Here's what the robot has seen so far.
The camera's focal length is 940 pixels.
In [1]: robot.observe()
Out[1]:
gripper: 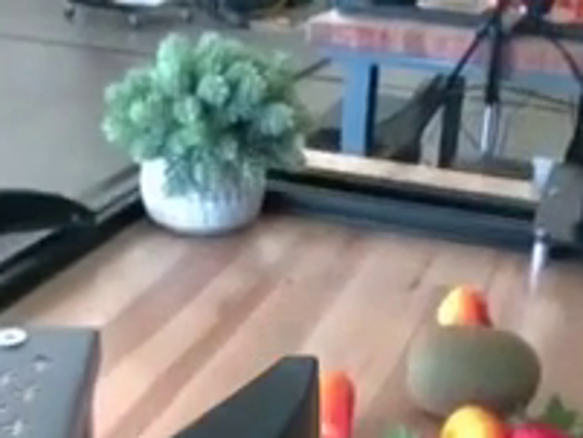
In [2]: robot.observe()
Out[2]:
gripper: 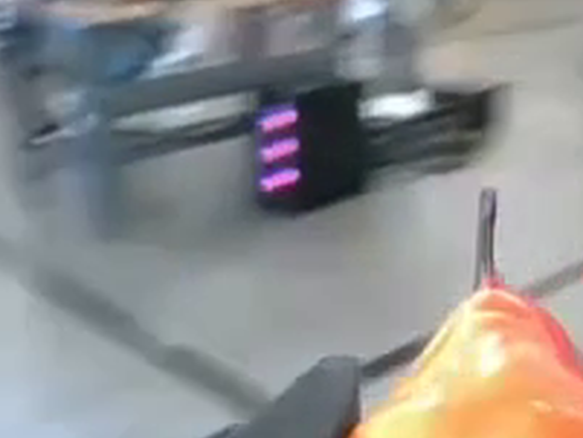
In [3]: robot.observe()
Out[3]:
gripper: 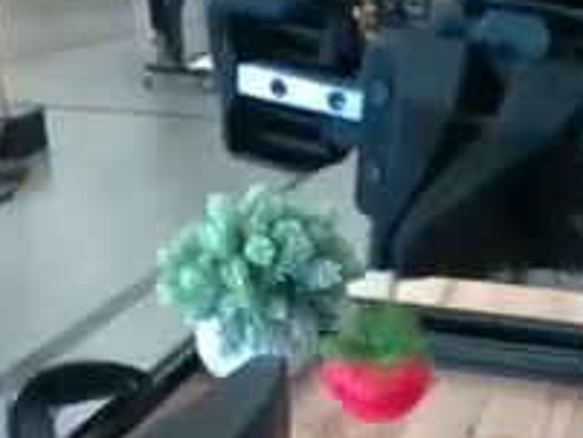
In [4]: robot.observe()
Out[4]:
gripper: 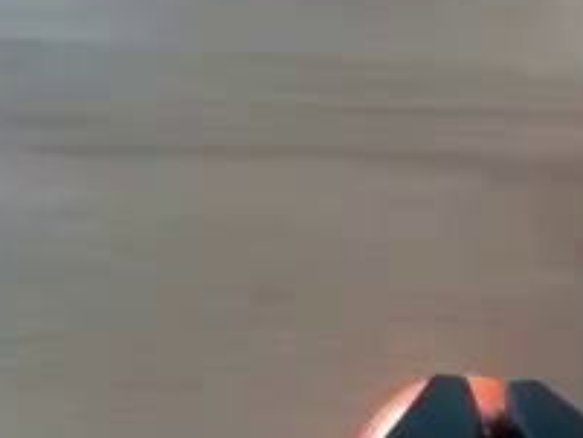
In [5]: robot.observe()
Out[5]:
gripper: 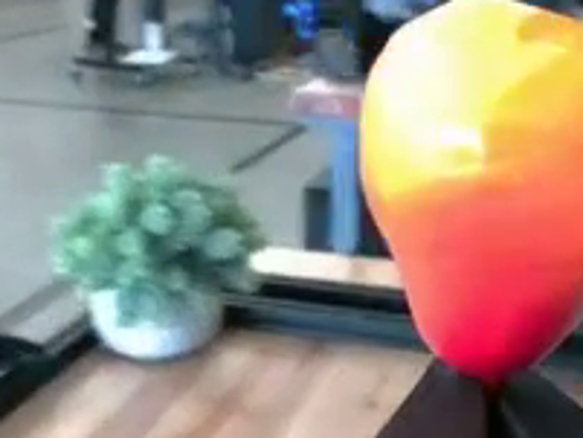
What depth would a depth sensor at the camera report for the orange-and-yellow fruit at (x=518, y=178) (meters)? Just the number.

0.089

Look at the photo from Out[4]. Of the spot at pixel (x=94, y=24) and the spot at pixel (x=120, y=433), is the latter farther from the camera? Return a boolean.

False

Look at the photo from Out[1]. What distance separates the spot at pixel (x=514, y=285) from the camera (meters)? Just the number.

0.684

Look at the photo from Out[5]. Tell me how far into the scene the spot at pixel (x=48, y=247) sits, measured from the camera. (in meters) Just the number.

3.555

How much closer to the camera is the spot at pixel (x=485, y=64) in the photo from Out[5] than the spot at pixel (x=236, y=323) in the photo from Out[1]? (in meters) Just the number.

0.519

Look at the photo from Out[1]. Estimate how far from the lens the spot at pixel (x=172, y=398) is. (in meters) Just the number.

0.521

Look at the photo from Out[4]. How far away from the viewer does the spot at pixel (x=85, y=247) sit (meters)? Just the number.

0.161

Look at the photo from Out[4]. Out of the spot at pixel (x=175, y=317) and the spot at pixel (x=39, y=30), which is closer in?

spot at pixel (x=175, y=317)

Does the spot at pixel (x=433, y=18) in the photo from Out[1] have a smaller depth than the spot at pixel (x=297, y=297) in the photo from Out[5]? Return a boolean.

False

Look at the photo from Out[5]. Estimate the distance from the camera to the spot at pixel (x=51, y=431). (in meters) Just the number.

0.634

